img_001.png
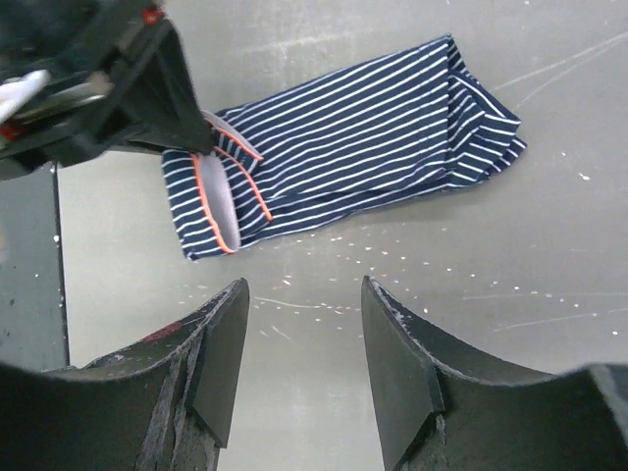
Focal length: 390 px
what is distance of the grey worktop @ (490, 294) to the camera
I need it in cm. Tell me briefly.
About 24.6cm.
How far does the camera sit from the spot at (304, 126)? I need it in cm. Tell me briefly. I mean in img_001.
About 25.2cm.
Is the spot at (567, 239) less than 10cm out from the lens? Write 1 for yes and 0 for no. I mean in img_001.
0
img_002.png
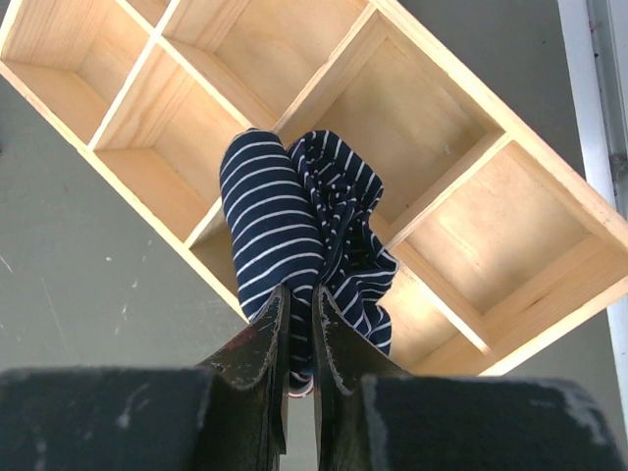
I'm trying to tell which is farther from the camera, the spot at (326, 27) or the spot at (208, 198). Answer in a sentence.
The spot at (208, 198) is deeper.
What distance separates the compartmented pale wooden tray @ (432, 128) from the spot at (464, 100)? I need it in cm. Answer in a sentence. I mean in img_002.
The distance is about 2.5cm.
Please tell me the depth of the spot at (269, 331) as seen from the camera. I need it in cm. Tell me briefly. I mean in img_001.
Estimated at 26.9cm.
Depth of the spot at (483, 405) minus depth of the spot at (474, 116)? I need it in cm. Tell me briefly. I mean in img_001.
-17.9cm.
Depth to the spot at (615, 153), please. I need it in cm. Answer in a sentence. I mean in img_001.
It's roughly 23.5cm from the lens.
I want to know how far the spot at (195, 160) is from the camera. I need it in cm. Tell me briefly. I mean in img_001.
Approximately 24.2cm.
